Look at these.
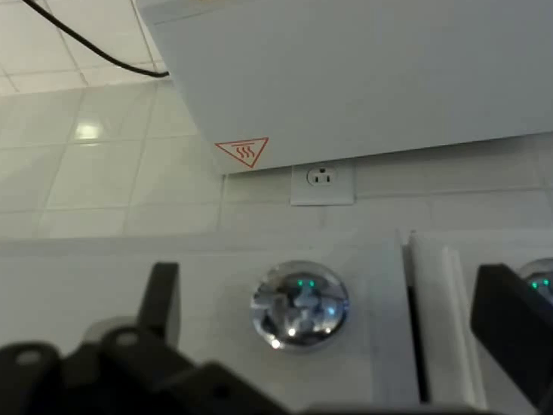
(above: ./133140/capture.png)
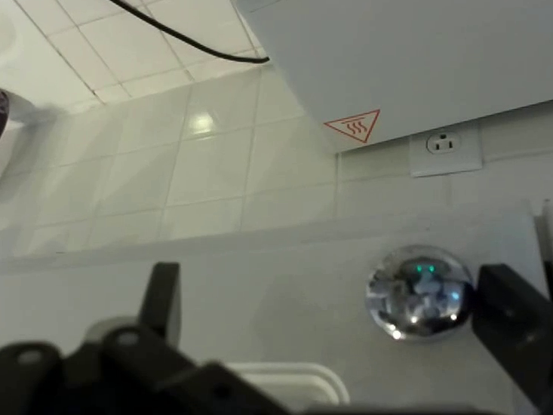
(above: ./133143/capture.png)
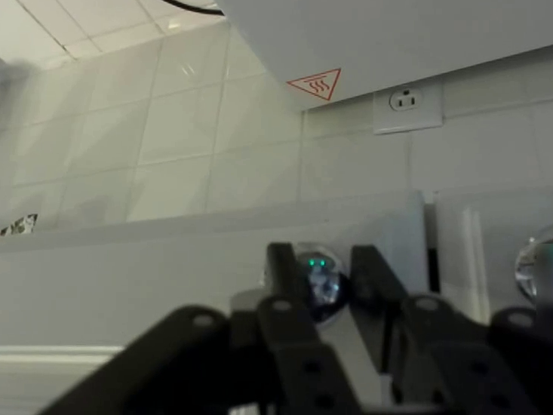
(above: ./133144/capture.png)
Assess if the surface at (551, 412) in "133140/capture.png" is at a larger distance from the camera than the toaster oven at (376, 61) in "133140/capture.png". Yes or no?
No
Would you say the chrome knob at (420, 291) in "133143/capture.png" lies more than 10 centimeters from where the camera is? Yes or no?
Yes
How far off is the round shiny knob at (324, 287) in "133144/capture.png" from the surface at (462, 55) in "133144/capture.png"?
Roughly 43.5 centimeters in a straight line.
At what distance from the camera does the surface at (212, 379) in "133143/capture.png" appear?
9.3 centimeters.
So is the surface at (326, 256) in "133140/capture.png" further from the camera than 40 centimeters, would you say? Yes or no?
No
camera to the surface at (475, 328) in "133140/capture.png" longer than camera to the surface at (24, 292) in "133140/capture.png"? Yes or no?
No
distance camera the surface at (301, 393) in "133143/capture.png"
Estimated at 18.2 centimeters.
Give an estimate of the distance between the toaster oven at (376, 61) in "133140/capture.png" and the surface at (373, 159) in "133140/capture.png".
Roughly 16.9 centimeters in a straight line.
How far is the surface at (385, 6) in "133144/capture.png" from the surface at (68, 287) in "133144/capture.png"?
38.3 centimeters or so.
